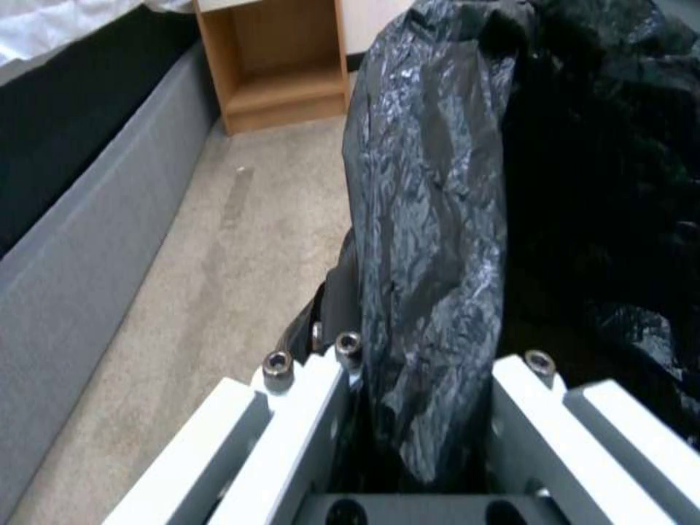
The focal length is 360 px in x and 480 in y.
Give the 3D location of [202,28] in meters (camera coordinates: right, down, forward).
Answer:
(-0.410, -0.486, 0.977)

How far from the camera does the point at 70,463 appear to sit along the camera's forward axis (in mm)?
488

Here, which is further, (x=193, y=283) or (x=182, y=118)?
(x=182, y=118)

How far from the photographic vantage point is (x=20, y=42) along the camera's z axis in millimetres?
475

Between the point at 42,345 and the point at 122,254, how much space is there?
19.8 centimetres

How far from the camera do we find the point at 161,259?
76.0 centimetres

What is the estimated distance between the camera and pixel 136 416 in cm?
52.3

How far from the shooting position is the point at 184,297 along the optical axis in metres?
0.675

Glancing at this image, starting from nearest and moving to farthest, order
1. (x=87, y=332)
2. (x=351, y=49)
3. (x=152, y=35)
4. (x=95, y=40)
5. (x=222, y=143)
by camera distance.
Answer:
(x=87, y=332) < (x=95, y=40) < (x=152, y=35) < (x=222, y=143) < (x=351, y=49)

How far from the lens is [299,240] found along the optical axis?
744 millimetres

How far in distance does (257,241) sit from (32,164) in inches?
14.64

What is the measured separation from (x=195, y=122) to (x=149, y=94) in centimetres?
15.6

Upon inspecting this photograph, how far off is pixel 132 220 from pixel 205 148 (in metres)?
0.425

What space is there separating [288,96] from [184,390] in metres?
0.772

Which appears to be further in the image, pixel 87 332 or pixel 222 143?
pixel 222 143

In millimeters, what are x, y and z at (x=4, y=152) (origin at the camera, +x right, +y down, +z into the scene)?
(-488, -118, 497)

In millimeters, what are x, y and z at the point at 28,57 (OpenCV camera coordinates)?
(-451, -216, 494)

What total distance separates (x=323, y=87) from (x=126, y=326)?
74.7 cm

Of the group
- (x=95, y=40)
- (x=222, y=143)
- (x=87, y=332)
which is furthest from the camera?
(x=222, y=143)

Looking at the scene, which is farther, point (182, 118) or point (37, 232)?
point (182, 118)

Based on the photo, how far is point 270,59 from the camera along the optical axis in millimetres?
1283

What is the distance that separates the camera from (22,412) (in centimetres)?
46.3

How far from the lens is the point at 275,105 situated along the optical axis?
1.100m
